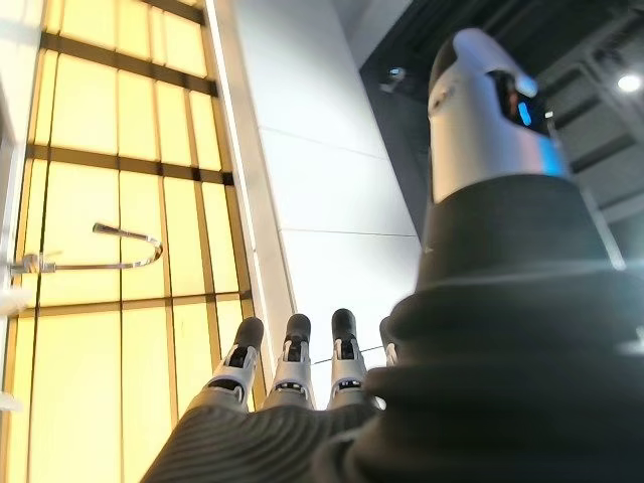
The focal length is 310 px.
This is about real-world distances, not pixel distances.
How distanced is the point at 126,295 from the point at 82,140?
628 mm

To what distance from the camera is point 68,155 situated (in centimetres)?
113.0

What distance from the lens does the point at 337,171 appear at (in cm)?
132.6

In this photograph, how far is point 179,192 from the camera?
130.8 centimetres

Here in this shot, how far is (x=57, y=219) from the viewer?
3.435 ft

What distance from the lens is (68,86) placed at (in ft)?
4.063

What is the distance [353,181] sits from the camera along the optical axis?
1.360 meters

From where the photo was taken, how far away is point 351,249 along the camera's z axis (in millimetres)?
1178

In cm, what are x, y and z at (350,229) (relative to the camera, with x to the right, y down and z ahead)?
(13.3, -5.2, 121.9)

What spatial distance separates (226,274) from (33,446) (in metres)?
0.726

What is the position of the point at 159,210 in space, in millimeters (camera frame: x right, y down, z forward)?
(-626, -127, 1228)

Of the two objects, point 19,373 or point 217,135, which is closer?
point 19,373

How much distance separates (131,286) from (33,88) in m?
0.842

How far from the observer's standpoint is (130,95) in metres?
1.373

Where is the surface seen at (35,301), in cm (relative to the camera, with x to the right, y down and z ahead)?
(-82.1, 17.2, 90.0)

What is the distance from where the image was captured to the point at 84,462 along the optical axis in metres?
0.822

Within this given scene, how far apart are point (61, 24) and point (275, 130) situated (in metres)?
1.055

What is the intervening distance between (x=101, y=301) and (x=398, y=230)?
45.60 inches

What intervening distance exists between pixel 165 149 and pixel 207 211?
1.084ft

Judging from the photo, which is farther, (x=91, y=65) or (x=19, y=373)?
(x=91, y=65)
